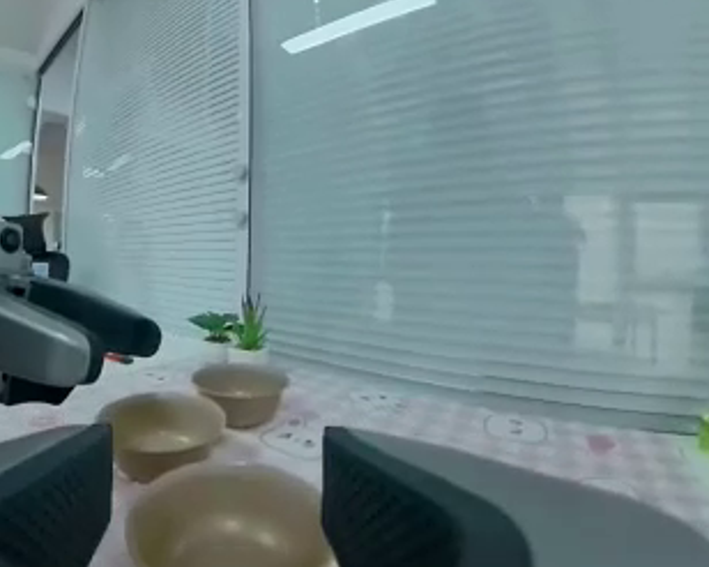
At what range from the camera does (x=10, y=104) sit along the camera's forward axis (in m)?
1.26

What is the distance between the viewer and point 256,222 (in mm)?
680

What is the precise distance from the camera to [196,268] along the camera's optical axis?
763mm

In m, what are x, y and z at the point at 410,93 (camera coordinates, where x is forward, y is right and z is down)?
(0.546, 0.107, -0.301)

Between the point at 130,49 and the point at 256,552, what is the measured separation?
1.40 meters

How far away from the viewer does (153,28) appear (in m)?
0.82

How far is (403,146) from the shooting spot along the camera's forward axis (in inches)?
22.05

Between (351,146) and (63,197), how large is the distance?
1.36 metres

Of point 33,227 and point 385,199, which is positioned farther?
point 33,227

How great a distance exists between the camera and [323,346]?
0.64 m

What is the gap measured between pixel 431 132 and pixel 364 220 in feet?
0.57

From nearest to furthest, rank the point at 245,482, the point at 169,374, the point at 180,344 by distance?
the point at 245,482
the point at 169,374
the point at 180,344

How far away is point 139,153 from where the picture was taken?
86.2 centimetres

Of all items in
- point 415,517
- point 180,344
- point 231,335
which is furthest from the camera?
point 180,344

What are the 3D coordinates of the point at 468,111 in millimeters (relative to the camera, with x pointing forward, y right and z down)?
(514, 182, -248)

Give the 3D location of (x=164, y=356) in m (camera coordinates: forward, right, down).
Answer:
(0.576, -0.345, 0.144)

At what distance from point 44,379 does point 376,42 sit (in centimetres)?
67.4

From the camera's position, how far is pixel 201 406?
1.003 ft

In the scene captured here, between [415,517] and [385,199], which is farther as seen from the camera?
[385,199]

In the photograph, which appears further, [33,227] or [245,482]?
[33,227]

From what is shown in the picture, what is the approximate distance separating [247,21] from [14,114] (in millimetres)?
1987

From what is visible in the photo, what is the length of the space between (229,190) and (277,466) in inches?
23.25

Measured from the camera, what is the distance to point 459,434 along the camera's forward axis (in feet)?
1.36
